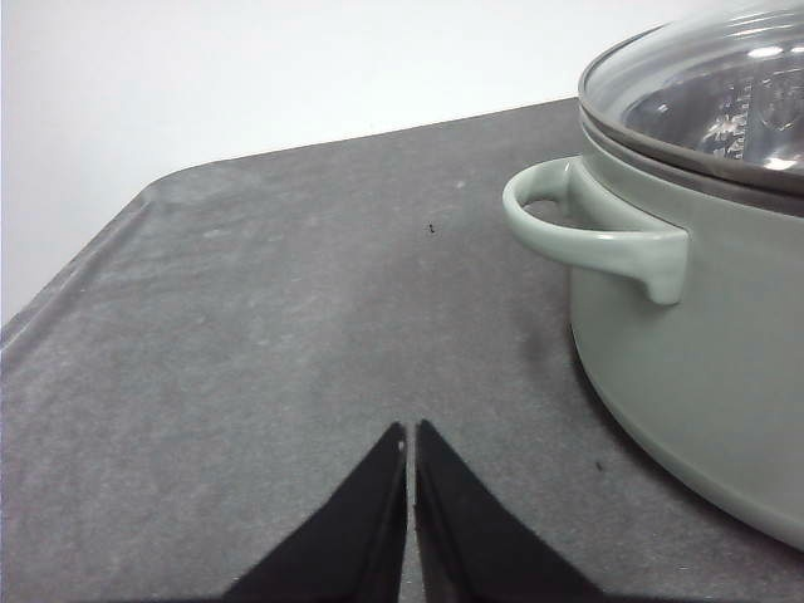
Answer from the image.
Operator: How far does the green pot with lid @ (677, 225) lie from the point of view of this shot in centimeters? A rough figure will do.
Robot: 17 cm
